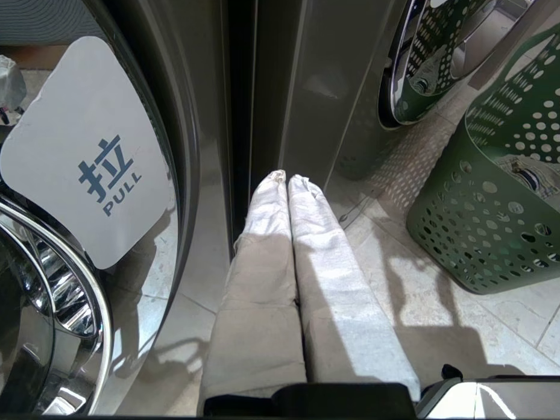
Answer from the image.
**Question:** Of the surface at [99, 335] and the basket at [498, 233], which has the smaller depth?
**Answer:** surface at [99, 335]

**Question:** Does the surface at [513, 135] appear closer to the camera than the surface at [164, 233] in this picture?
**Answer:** no

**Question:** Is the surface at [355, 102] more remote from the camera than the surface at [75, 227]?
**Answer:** yes

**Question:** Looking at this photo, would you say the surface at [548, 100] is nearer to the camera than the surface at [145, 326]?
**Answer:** no

